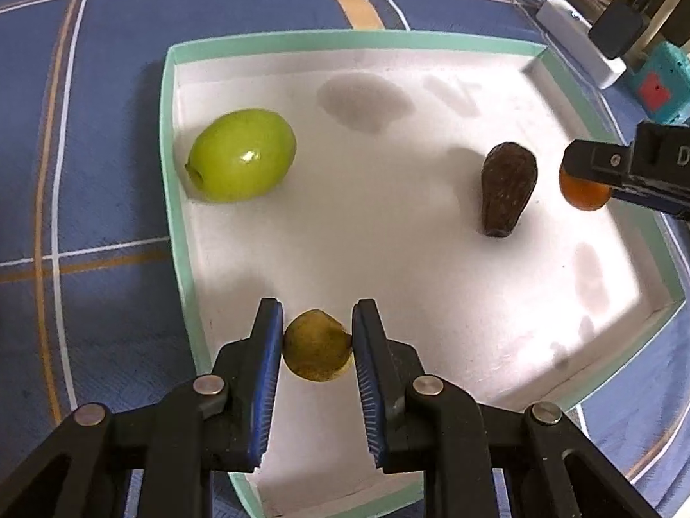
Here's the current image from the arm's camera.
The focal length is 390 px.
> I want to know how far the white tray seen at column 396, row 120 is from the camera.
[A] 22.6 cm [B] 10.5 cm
[A]
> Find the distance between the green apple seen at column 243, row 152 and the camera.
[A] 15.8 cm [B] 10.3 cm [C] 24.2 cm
[A]
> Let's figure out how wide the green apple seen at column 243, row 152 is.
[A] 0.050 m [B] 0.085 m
[A]
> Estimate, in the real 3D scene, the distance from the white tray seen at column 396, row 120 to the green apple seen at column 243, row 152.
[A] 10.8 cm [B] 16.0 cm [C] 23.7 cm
[A]
